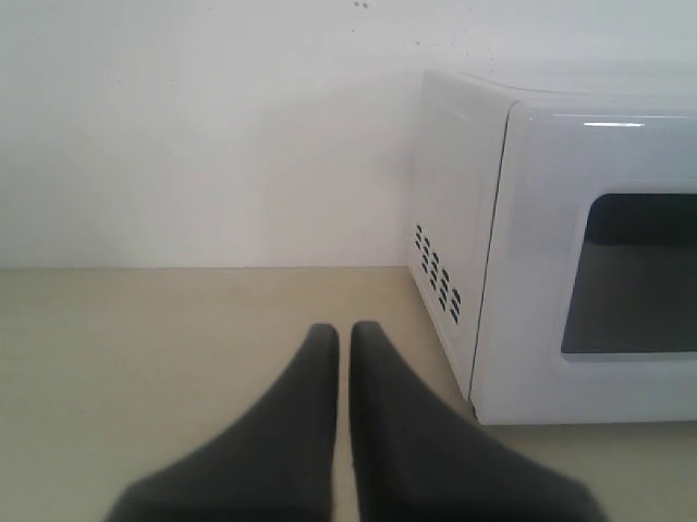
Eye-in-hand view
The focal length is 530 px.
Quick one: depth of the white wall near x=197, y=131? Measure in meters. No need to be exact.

0.61 m

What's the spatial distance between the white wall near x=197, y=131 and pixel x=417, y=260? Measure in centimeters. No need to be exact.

29 cm

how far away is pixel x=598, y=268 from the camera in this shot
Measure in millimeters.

368 mm

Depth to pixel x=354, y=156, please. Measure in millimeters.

633 mm

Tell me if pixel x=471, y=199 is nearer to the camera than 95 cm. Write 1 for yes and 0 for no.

1

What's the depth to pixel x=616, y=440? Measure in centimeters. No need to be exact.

41 cm

